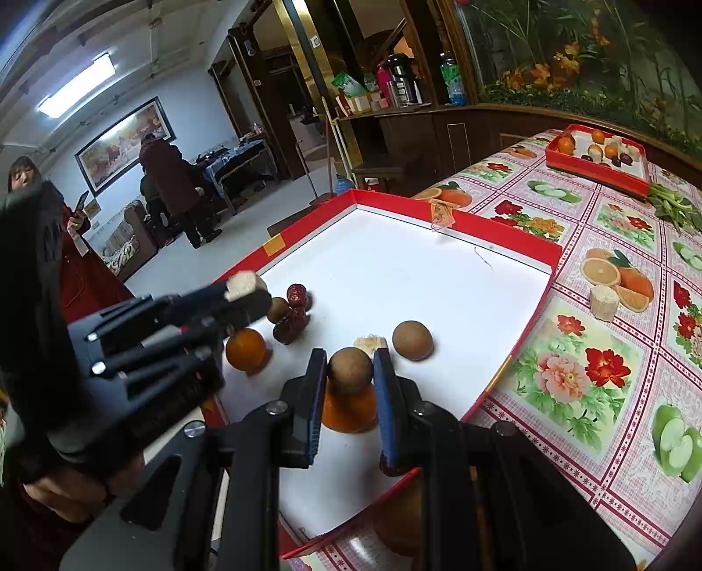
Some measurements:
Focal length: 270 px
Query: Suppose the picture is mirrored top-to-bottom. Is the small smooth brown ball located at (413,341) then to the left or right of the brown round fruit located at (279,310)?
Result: right
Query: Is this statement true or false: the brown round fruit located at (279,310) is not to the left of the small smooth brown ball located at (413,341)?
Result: false
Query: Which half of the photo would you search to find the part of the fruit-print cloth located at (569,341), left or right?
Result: right
